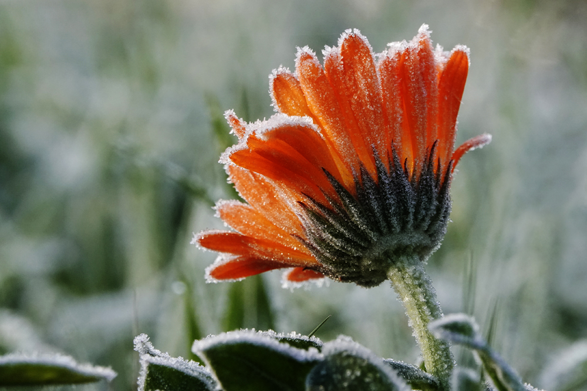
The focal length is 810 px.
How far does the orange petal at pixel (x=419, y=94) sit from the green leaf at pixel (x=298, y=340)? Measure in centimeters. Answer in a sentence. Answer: The actual distance between the green leaf at pixel (x=298, y=340) and the orange petal at pixel (x=419, y=94) is close to 4.0 centimeters.
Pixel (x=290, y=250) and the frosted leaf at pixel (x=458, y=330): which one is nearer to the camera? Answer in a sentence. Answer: Depth-wise, of pixel (x=290, y=250) and the frosted leaf at pixel (x=458, y=330), the nearer is the frosted leaf at pixel (x=458, y=330).
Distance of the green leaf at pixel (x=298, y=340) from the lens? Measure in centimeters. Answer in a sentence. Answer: The green leaf at pixel (x=298, y=340) has a depth from the camera of 10.7 centimeters.
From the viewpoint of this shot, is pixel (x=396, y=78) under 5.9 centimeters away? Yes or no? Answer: No
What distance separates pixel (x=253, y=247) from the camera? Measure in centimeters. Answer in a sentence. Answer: From the viewpoint of this photo, pixel (x=253, y=247) is 12.4 centimeters away.
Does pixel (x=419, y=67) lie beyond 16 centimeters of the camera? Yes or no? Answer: No
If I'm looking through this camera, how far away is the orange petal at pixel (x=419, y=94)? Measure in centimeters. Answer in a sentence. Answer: From the lens, the orange petal at pixel (x=419, y=94) is about 11.8 centimeters away.
